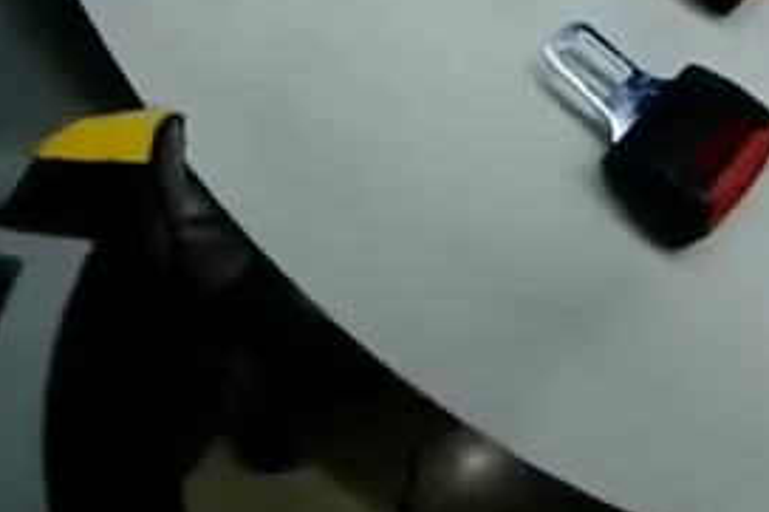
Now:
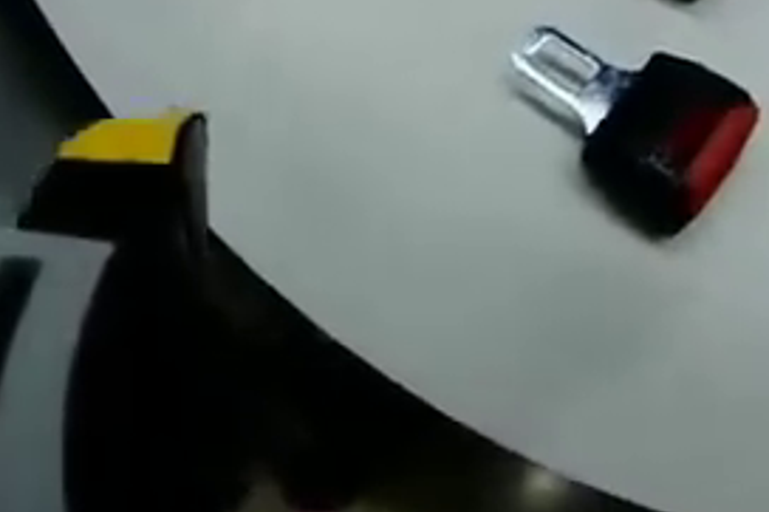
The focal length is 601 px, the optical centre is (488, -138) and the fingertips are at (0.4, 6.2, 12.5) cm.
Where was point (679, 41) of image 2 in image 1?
[711, 54]
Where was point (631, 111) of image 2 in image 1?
[659, 121]
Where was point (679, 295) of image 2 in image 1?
[687, 308]
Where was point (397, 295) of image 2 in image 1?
[401, 281]
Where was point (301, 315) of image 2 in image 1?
[284, 278]
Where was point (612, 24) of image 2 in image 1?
[642, 28]
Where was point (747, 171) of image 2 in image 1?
[766, 191]
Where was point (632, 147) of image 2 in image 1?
[655, 158]
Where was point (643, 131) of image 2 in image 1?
[668, 143]
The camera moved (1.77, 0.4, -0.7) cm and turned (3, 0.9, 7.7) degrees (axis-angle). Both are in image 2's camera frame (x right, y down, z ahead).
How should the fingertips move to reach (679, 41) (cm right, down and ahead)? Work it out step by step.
Match in image 1: (711, 54)
Lens distortion: too large to triangulate
Depth by eye ≈ 22.1 cm
Right of the camera ≈ 7.5 cm
Down from the camera ≈ 7.0 cm
Offset = (right, down, depth) − fingertips = (7.5, 7.0, 22.1) − (0.4, 6.2, 12.5) = (7.1, 0.8, 9.6) cm
If I closed now, would that point be between the fingertips? no
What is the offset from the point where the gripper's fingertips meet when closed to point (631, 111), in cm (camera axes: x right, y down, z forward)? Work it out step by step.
Match in image 1: (659, 121)
Lens distortion: too large to triangulate
Depth by eye ≈ 17.3 cm
Right of the camera ≈ 4.5 cm
Down from the camera ≈ 7.8 cm
Offset = (right, down, depth) − fingertips = (4.5, 7.8, 17.3) − (0.4, 6.2, 12.5) = (4.1, 1.6, 4.8) cm
If I closed now, would that point be between the fingertips? no
